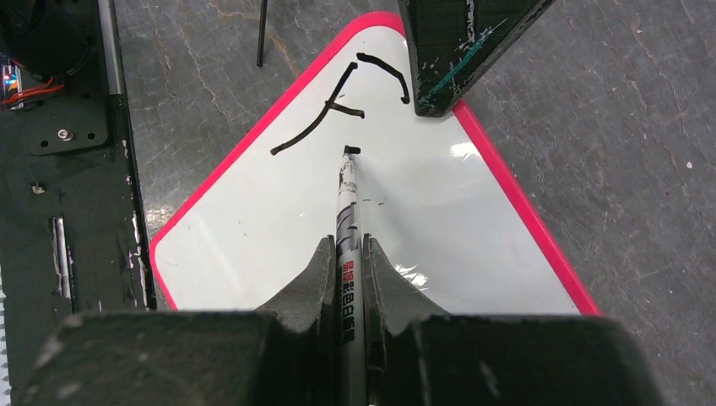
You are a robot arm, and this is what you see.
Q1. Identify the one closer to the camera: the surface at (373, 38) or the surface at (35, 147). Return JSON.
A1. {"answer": "surface at (373, 38)"}

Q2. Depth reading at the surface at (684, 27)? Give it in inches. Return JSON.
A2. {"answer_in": 16.2}

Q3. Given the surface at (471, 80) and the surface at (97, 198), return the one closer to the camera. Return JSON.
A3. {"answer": "surface at (471, 80)"}

